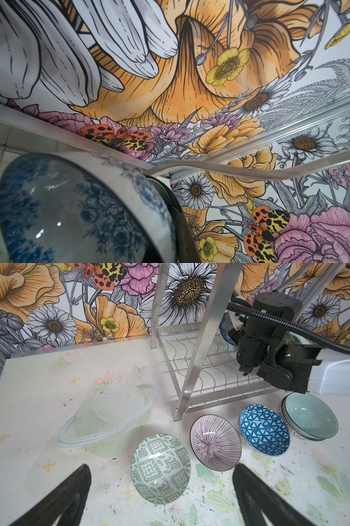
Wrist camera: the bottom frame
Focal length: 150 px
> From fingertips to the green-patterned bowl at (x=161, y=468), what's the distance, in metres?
Roughly 0.263 m
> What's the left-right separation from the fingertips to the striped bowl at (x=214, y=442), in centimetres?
Right: 13.0 cm
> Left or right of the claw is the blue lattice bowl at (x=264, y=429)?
Right
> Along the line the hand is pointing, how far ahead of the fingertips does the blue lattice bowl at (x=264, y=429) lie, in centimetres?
Roughly 23.5 cm
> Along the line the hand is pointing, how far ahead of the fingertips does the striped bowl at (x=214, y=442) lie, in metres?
Roughly 0.204 m
